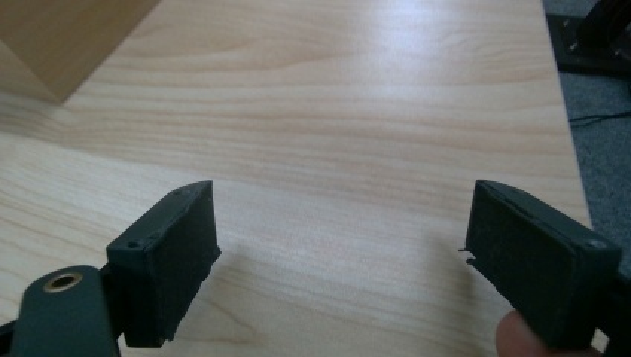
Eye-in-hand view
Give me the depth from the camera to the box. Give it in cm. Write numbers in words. fourteen centimetres
